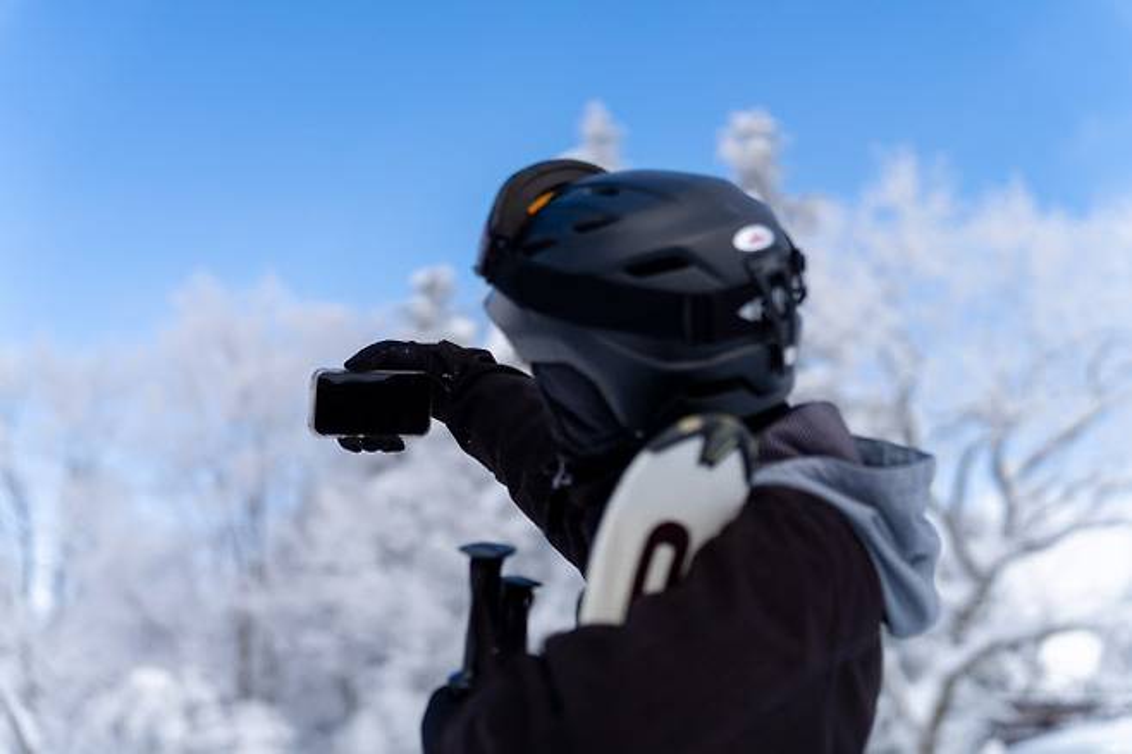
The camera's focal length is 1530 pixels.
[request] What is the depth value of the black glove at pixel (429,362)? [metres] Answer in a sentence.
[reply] It's about 1.77 metres away.
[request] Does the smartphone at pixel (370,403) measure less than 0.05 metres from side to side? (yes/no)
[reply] no
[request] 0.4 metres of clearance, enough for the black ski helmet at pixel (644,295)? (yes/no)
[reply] yes
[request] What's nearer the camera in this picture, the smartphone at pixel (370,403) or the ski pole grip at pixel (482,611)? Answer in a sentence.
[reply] That's the ski pole grip.
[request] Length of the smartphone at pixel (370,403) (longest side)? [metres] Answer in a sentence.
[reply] I'd say 0.13 metres.
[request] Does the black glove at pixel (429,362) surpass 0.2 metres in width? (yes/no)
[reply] no
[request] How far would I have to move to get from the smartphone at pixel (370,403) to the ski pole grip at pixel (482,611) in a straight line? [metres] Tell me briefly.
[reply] 0.37 metres or so.
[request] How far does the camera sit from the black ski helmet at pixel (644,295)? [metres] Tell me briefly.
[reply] Looks like 1.27 metres.
